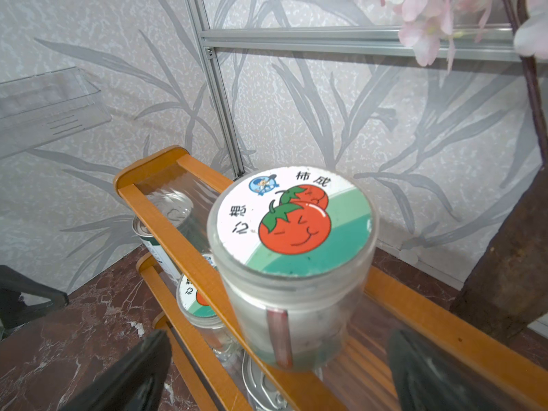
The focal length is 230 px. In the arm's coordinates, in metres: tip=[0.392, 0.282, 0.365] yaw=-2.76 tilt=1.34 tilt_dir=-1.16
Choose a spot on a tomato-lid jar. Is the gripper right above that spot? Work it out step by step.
Tomato-lid jar: at (295, 271)
Spot straight below the gripper: (292, 386)
Offset right in the picture ≈ 0.009 m
Offset up in the picture ≈ 0.014 m
Picture right, in the arm's axes = (cos(yaw), sin(yaw)) = (cos(-2.76), sin(-2.76)) = (-0.928, -0.372)
Picture up, in the arm's axes = (-sin(yaw), cos(yaw)) = (0.372, -0.928)
Move = offset right * picture right + offset up * picture up = 0.009 * (-0.928, -0.372) + 0.014 * (0.372, -0.928) = (-0.003, -0.016) m
Target = tip + move = (0.392, 0.282) + (-0.003, -0.016) = (0.389, 0.266) m
Distance to move = sqrt((-0.003)^2 + (-0.016)^2) = 0.016 m
Lined up (within 0.02 m)? 0.016 < 0.02, so yes
